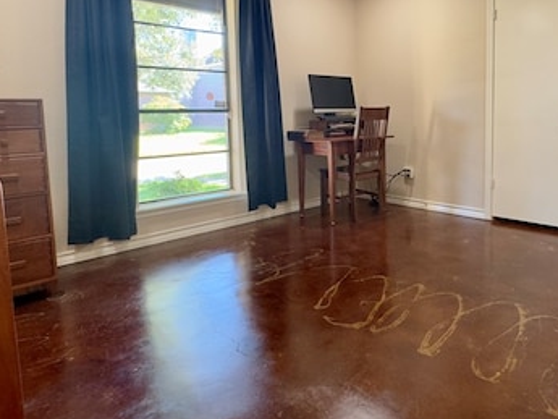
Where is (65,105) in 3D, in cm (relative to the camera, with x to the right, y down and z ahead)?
(-145, -75, 310)

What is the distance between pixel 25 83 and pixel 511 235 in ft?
12.2

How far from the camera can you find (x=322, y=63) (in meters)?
4.35

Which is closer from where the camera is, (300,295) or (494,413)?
(494,413)

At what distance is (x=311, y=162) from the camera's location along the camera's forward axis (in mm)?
4579

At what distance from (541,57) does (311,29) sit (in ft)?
7.41

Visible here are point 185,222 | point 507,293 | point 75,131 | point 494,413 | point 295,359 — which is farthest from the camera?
point 185,222

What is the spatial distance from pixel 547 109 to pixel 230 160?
2853 mm

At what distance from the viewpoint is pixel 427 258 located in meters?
2.84

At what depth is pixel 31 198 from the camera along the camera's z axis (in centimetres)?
269

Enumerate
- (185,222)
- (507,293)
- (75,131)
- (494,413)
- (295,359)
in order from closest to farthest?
(494,413) → (295,359) → (507,293) → (75,131) → (185,222)

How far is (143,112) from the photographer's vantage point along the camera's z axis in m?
3.51

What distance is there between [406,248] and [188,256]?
1.60 meters

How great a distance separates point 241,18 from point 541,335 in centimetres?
330

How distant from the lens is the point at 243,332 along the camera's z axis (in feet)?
6.93

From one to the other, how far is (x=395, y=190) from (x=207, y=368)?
126 inches

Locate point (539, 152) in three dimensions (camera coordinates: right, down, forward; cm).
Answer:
(220, -47, 317)

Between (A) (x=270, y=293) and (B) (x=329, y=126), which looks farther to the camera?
(B) (x=329, y=126)

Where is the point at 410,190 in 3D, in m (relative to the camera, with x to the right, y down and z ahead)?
(1.45, -0.22, 4.38)

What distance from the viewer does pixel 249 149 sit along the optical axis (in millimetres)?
3914

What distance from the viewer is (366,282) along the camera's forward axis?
254 centimetres

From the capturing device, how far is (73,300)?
2664 millimetres
